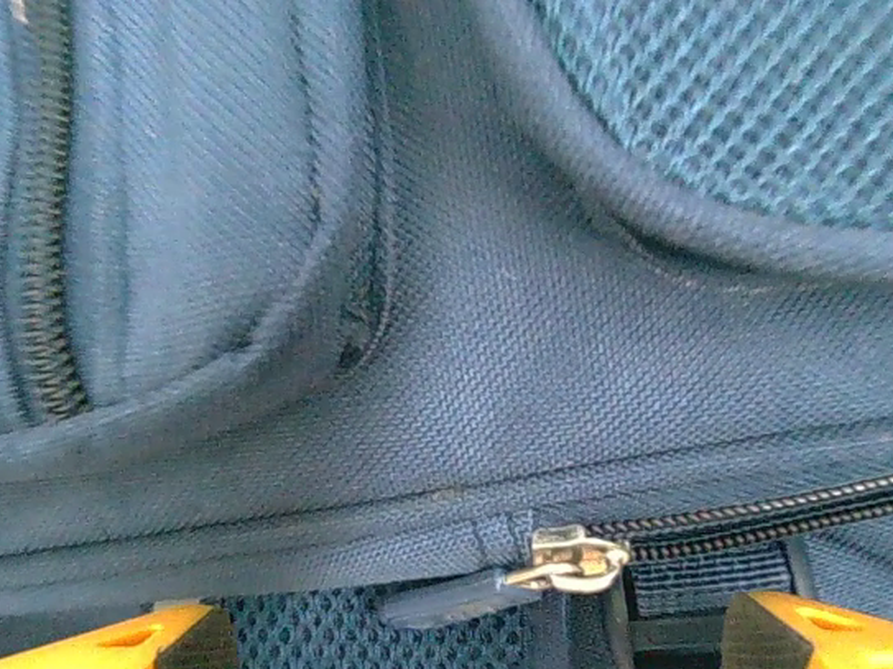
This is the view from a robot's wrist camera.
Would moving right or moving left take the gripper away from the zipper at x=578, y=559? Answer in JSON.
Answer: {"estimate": "left"}
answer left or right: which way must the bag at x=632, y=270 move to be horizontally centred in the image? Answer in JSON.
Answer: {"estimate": "left"}
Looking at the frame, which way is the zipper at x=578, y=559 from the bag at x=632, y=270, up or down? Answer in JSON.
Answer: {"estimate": "down"}
